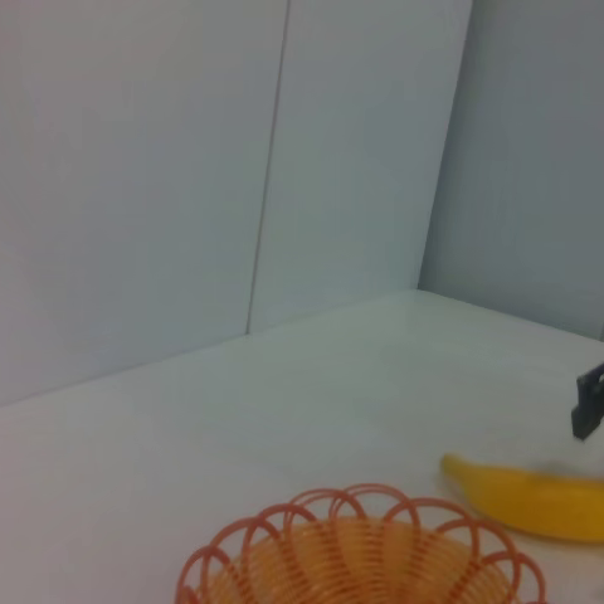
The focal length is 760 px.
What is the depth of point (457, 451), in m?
0.585
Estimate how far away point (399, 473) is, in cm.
53.8
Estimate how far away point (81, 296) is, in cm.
58.0
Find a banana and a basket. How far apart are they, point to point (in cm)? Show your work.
Banana: at (583, 510), depth: about 46.6 cm
Basket: at (317, 548), depth: about 37.3 cm
Difference across the image: about 16.5 cm
Depth difference = 46.6 - 37.3 = 9.3 cm
Distance = sqrt(difference across the image^2 + depth difference^2) = sqrt(16.5^2 + 9.3^2) = 18.9 cm
